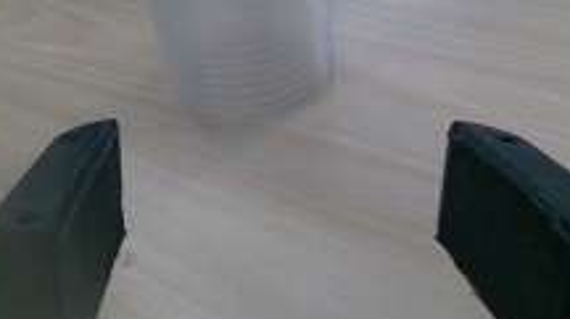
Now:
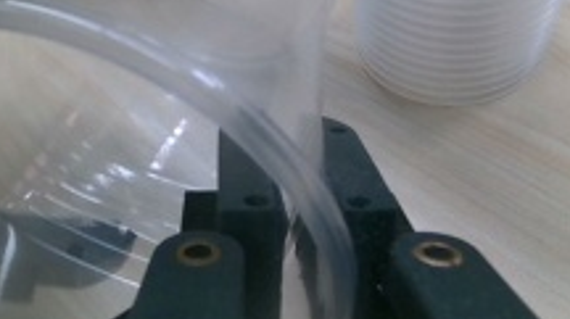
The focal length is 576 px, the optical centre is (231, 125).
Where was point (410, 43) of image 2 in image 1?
[205, 67]
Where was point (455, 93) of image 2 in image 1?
[257, 111]
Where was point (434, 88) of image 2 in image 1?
[237, 108]
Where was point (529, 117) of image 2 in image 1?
[322, 122]
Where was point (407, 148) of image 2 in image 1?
[220, 163]
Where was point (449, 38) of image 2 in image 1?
[234, 55]
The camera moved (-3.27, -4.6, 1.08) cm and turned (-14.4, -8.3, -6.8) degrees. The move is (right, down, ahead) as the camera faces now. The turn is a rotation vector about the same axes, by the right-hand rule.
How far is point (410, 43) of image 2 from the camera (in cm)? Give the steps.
Same point in image 1: (205, 67)
Lens distortion: small
Without the rotation = (205, 67) rotated by (14.4, 8.3, 6.8) degrees = (306, -85)
Shift in y = -85 − 43 = -128 px
Pixels from centre = -85 − 125 = -210 px
Depth = (focal length × move down − pixels from centre × move ahead) ÷ shift = (576 × (-4.6) − (-210) × 1.08) ÷ (-128) = (-2649.6 − (-226.8)) ÷ (-128) = -2422.8 ÷ (-128) = 18.9 cm
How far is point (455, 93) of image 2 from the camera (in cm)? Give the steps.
Same point in image 1: (257, 111)
Lens distortion: small
Without the rotation = (257, 111) rotated by (14.4, 8.3, 6.8) degrees = (355, -31)
Shift in y = -31 − 93 = -124 px
Pixels from centre = -31 − 125 = -156 px
Depth = (focal length × move down − pixels from centre × move ahead) ÷ shift = (576 × (-4.6) − (-156) × 1.08) ÷ (-124) = (-2649.6 − (-168.48)) ÷ (-124) = -2481.12 ÷ (-124) = 20.0 cm
